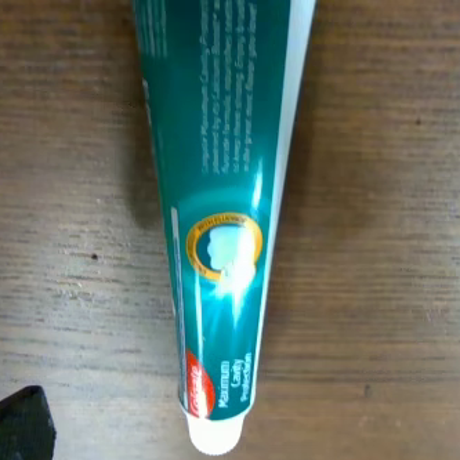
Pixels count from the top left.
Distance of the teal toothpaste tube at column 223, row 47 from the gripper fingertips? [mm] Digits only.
70
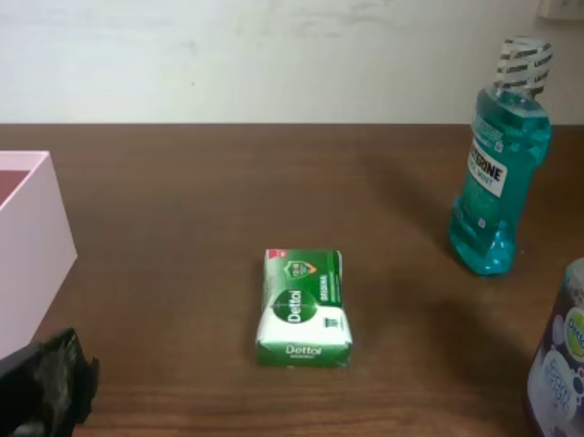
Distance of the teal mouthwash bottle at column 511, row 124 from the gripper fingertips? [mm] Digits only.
277
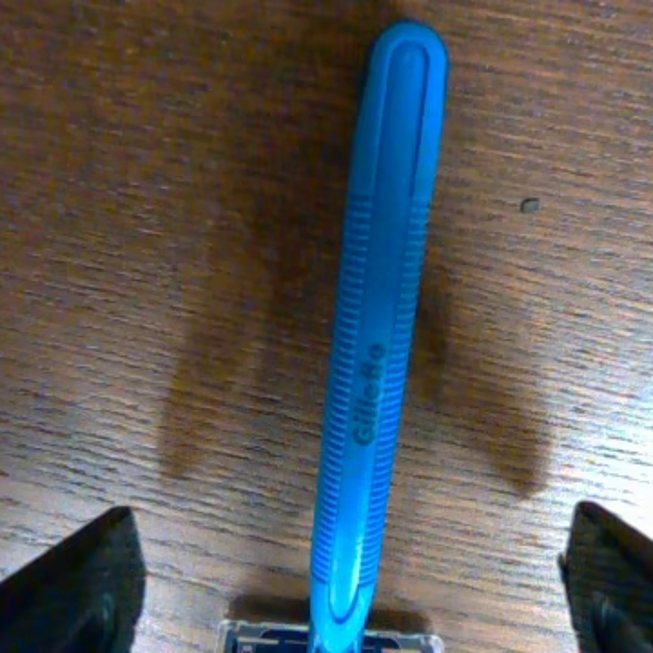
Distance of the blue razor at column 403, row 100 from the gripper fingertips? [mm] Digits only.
66
